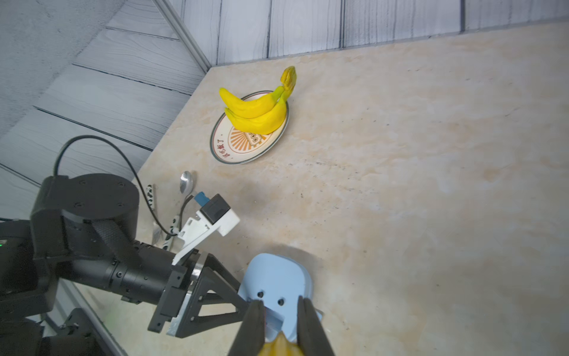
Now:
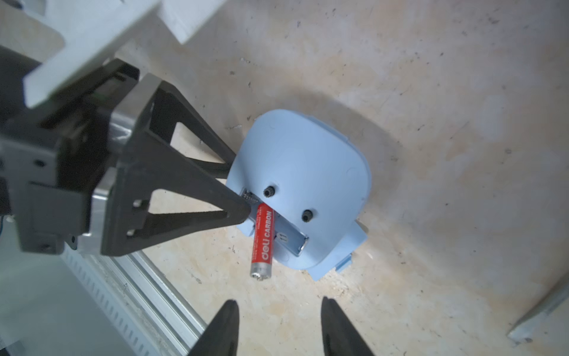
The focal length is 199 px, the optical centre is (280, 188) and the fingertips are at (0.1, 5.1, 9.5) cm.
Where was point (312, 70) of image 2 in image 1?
[276, 235]
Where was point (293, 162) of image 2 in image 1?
[270, 275]
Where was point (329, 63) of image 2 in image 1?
[282, 231]
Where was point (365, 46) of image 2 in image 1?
[296, 222]
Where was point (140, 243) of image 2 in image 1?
[194, 328]
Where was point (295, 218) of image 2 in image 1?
[275, 306]
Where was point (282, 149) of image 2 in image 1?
[264, 270]
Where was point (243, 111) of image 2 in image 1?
[244, 261]
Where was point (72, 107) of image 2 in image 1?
[184, 262]
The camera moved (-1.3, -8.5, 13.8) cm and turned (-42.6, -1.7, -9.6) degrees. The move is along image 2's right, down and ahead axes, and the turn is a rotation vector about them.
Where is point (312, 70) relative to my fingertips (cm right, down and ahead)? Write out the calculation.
Match in image 1: (276, 235)
Lens distortion: small
Without the rotation = (276, 235) rotated by (42.6, 1.7, 9.6) degrees = (287, 76)
Disparity in x = 287 − 312 = -25 px
Pixels from centre = 287 − 280 = 7 px
Depth = (focal length × move right − pixels from centre × move ahead) ÷ disparity = (199 × (-1.3) − 7 × 13.8) ÷ (-25) = (-258.7 − 96.6) ÷ (-25) = -355.3 ÷ (-25) = 14.2 cm
Right of the camera ≈ 2.3 cm
Down from the camera ≈ -7.8 cm
From the fingertips = (right, down, depth) − fingertips = (2.3, -7.8, 14.2) − (0.1, 5.1, 9.5) = (2.2, -12.9, 4.7) cm
Would the fingertips close on that exact spot? no
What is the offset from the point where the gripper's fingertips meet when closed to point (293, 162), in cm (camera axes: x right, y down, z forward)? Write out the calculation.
Match in image 1: (270, 275)
Lens distortion: small, but non-square pixels can throw off triangulation
Depth ≈ 12.7 cm
Right of the camera ≈ 0.8 cm
Down from the camera ≈ -1.5 cm
From the fingertips = (right, down, depth) − fingertips = (0.8, -1.5, 12.7) − (0.1, 5.1, 9.5) = (0.7, -6.6, 3.2) cm
Would the fingertips close on that exact spot? no
